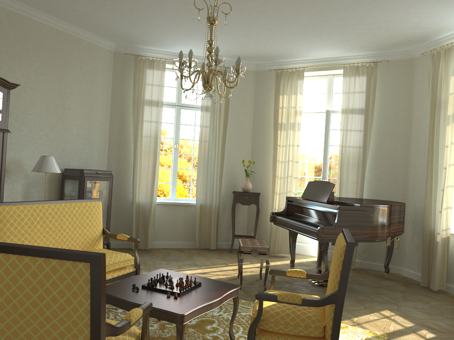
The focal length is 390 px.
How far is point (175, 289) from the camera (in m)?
3.287
